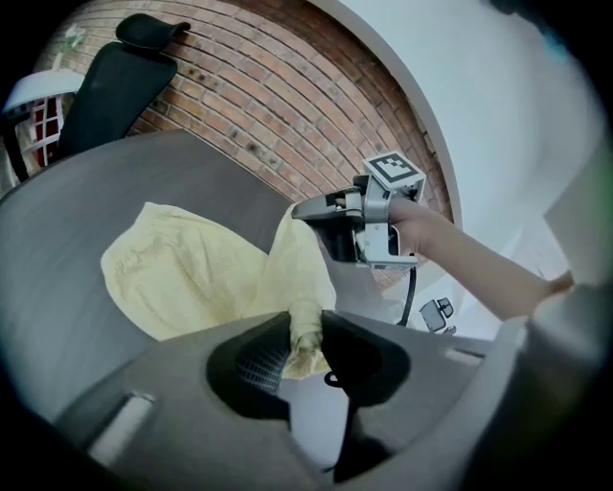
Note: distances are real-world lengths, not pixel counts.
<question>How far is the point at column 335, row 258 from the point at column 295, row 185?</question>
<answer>Approximately 0.482 metres.</answer>
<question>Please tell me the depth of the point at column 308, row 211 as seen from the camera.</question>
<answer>Approximately 0.202 metres.</answer>
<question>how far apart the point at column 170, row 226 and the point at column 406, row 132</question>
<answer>Approximately 0.856 metres.</answer>
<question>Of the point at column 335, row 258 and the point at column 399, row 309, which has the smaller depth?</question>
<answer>The point at column 335, row 258.</answer>
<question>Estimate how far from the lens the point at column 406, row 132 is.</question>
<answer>Approximately 0.472 metres.</answer>
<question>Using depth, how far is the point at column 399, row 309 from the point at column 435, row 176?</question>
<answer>Approximately 0.997 metres.</answer>
